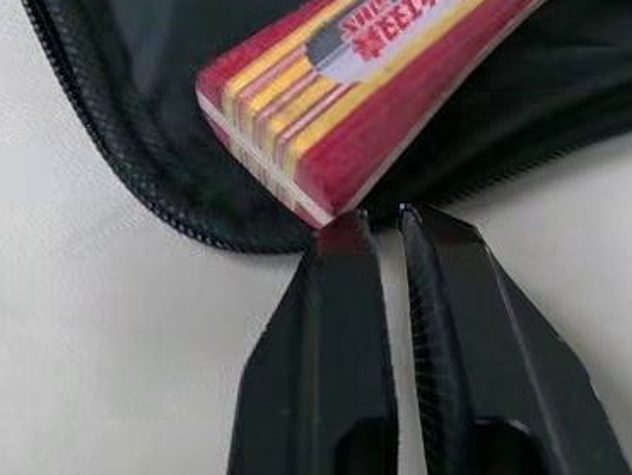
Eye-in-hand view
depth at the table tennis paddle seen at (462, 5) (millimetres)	102
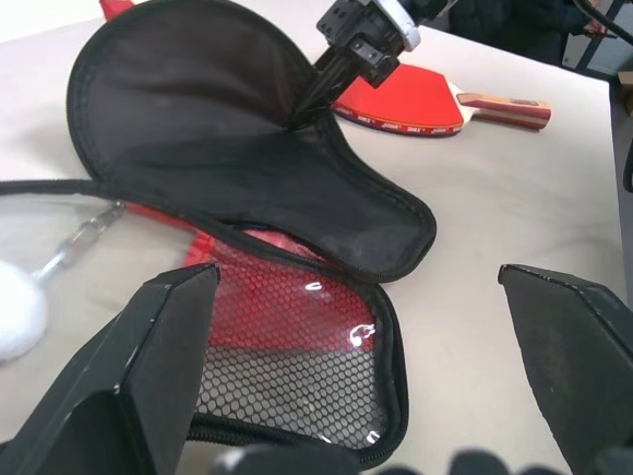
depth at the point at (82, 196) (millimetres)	259
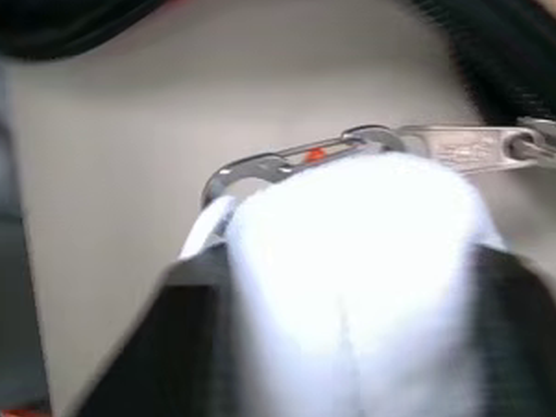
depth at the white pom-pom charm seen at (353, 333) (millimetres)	78
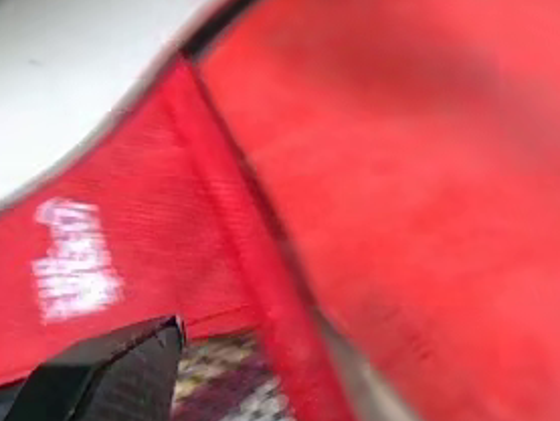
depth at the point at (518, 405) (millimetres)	144
